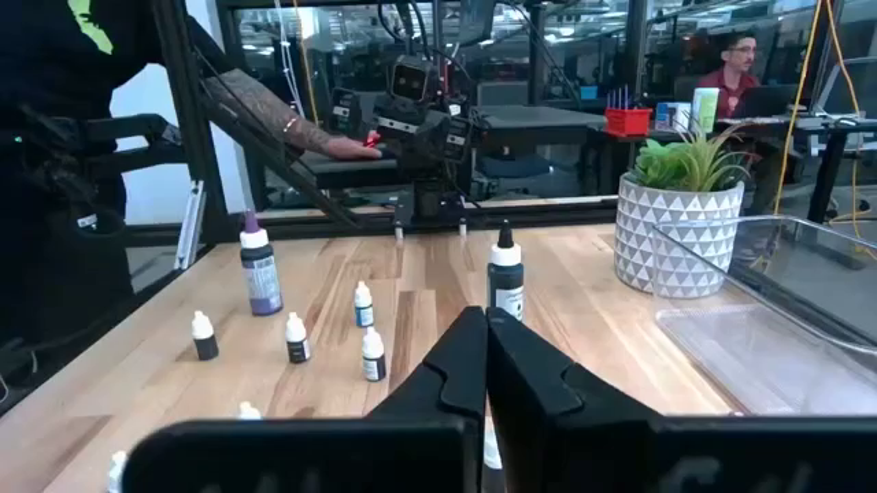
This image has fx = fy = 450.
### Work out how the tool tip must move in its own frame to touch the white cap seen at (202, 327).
23.7 centimetres left; 16.1 centimetres down; 26.8 centimetres forward.

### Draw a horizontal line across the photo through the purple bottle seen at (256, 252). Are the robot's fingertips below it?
Yes.

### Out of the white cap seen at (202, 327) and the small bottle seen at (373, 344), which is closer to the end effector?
The small bottle.

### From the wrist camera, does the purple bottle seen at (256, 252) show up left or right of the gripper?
Left.

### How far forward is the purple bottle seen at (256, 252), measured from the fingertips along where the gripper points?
About 35.3 centimetres.

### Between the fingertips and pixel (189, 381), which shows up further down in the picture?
Pixel (189, 381).

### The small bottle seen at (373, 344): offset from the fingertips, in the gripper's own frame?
6.9 centimetres left; 15.3 centimetres down; 22.9 centimetres forward.

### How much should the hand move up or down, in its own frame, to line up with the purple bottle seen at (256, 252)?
11.8 centimetres down.

